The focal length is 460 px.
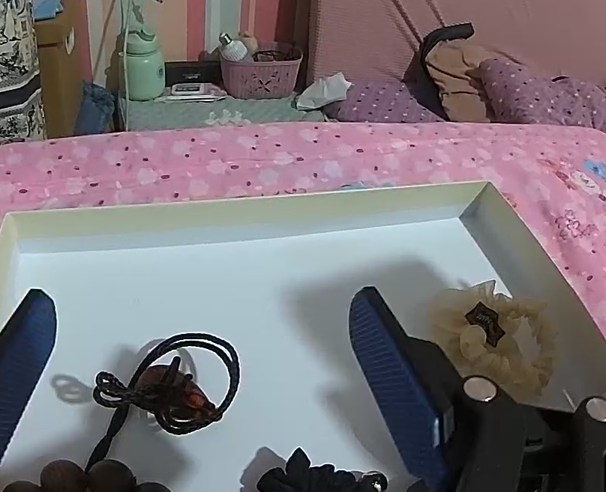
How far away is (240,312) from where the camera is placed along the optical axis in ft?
0.811

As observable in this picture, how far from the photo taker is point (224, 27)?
102.6 centimetres

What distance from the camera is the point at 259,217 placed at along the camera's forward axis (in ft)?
0.903

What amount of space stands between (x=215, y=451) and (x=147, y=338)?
70mm

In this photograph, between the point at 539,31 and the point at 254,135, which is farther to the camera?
the point at 539,31

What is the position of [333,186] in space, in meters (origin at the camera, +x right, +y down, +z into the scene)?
(0.023, -0.043, 0.337)

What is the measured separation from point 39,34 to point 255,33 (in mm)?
570

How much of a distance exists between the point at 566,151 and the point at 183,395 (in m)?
0.460

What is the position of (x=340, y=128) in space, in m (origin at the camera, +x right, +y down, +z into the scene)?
(0.033, -0.098, 0.382)

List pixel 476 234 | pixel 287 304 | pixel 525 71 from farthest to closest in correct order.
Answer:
pixel 525 71, pixel 476 234, pixel 287 304

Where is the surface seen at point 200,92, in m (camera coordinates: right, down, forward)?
(-0.237, -0.364, 1.036)

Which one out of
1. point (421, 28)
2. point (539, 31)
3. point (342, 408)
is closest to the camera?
point (342, 408)

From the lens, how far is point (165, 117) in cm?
95.0

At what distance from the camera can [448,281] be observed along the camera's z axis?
0.955 feet

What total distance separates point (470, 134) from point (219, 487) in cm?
38.0

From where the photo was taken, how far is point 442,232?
32.3 cm

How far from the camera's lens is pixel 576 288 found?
1.000 ft

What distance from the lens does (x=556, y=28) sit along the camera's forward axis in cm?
123.1

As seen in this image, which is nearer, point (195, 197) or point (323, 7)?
point (195, 197)

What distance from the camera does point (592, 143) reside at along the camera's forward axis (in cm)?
49.2

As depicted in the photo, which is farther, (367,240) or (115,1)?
(115,1)

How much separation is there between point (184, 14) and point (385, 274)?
3.070 ft

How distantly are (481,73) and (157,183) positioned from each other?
96.6 centimetres
